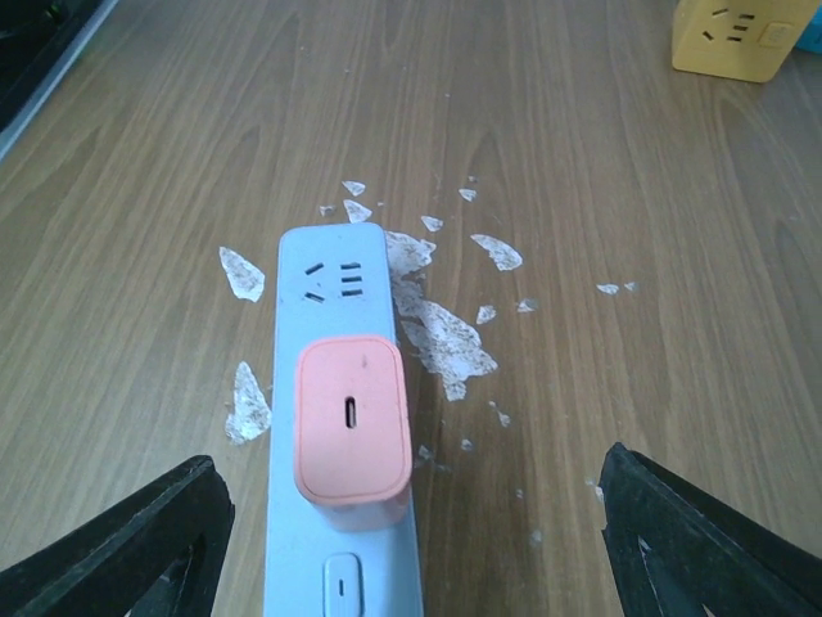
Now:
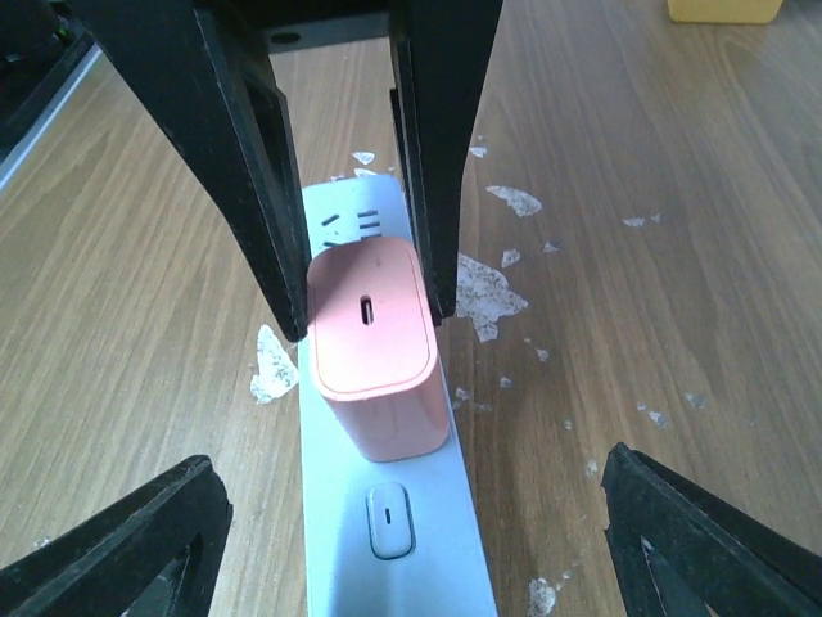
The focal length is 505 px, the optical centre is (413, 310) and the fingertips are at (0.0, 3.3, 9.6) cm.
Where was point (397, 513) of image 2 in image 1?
[350, 585]
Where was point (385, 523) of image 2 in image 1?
[338, 595]
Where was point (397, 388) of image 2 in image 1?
[372, 498]
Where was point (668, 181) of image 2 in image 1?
[646, 248]
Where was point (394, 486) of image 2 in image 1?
[349, 558]
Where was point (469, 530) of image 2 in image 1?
[414, 606]
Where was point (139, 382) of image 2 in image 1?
[117, 411]
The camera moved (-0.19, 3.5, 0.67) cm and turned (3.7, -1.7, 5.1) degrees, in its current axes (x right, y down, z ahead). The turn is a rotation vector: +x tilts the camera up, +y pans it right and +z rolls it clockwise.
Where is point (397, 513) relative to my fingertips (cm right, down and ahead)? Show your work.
In image 1: (350, 585)
Lens distortion: small
Without the rotation = (350, 585) rotated by (-3.7, 1.7, -5.1) degrees = (390, 632)
Parallax in y = 632 - 513 = 119 px
Pixels from centre = 632 - 310 = 322 px
Depth = (focal length * move down - pixels from centre * move ahead) / parallax = (505 * 3.5 - 322 * 0.67) / 119 = (1767.5 - 215.74) / 119 = 1551.76 / 119 = 13.0 cm
Right of the camera = (x - centre x) * depth / focal length = (397 - 413) * 13.0 / 505 = -0.4 cm
Down from the camera = (y - centre y) * depth / focal length = (513 - 310) * 13.0 / 505 = 5.2 cm
Offset = (right, down, depth) - fingertips = (-0.4, 5.2, 13.0) - (0.0, 3.3, 9.6) = (-0.4, 1.9, 3.4) cm
Between the fingers? no
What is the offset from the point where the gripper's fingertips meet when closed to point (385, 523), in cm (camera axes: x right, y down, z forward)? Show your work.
In image 1: (338, 595)
Lens distortion: small
Without the rotation = (338, 595) rotated by (-3.7, 1.7, -5.1) degrees = (379, 644)
Parallax in y = 644 - 523 = 121 px
Pixels from centre = 644 - 310 = 334 px
Depth = (focal length * move down - pixels from centre * move ahead) / parallax = (505 * 3.5 - 334 * 0.67) / 121 = (1767.5 - 223.78) / 121 = 1543.72 / 121 = 12.8 cm
Right of the camera = (x - centre x) * depth / focal length = (385 - 413) * 12.8 / 505 = -0.7 cm
Down from the camera = (y - centre y) * depth / focal length = (523 - 310) * 12.8 / 505 = 5.4 cm
Offset = (right, down, depth) - fingertips = (-0.7, 5.4, 12.8) - (0.0, 3.3, 9.6) = (-0.7, 2.1, 3.2) cm
Between the fingers? no
